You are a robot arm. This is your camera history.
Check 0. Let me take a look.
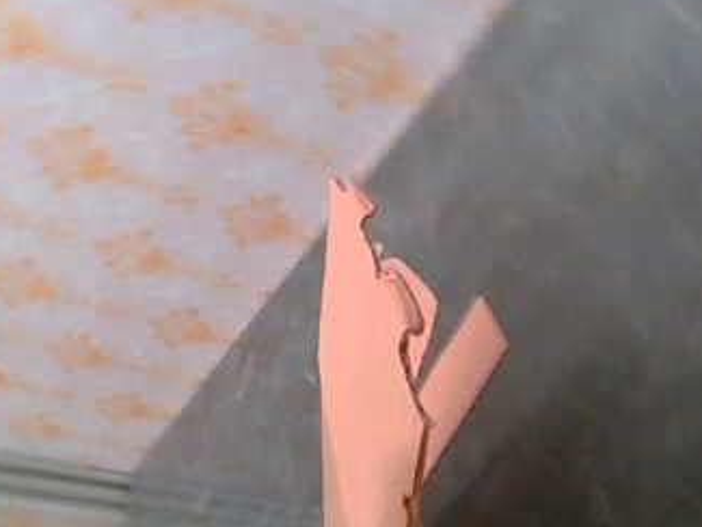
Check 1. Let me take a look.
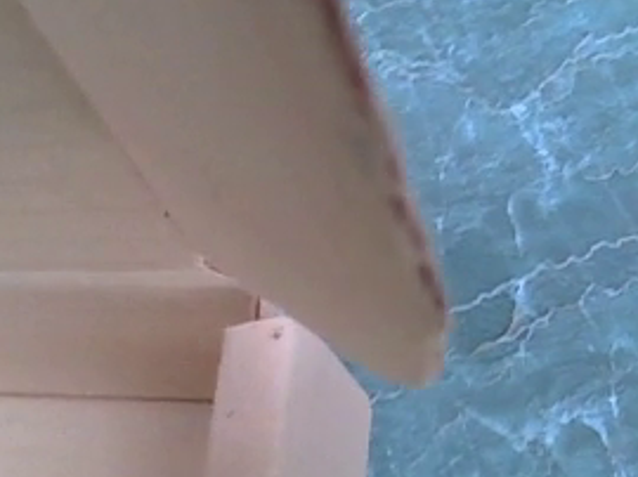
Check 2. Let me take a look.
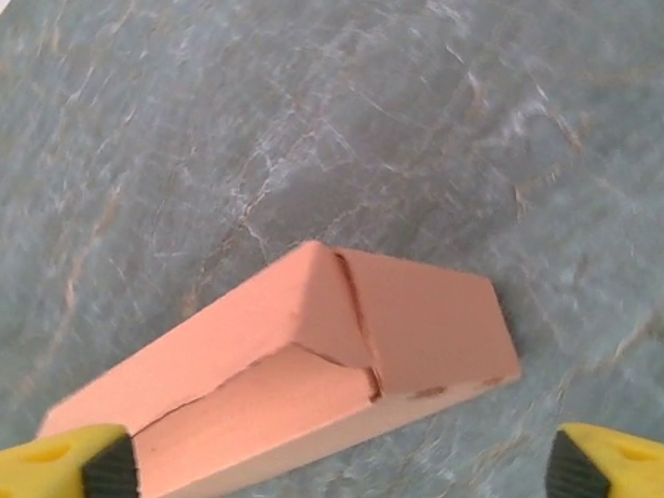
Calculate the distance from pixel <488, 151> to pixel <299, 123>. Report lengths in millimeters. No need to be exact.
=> 105
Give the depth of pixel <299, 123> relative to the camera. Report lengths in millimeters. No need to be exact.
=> 304
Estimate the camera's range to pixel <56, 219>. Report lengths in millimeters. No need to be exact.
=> 411
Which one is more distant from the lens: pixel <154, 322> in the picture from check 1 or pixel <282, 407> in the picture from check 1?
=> pixel <154, 322> in the picture from check 1
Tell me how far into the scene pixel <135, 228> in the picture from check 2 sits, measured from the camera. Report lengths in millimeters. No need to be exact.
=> 364
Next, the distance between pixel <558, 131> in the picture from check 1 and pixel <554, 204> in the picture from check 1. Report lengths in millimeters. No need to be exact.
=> 19
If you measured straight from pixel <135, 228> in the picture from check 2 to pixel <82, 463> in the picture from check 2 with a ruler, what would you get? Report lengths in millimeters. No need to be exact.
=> 304
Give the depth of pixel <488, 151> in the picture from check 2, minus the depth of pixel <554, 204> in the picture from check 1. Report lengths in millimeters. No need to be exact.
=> 35
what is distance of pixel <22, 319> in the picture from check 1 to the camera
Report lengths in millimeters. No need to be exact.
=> 124
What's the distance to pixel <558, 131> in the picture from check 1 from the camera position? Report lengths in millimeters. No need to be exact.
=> 219
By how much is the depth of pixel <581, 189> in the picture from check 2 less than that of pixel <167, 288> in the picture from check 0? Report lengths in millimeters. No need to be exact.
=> 408
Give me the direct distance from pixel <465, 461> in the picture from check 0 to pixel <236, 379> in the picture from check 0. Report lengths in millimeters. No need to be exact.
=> 306
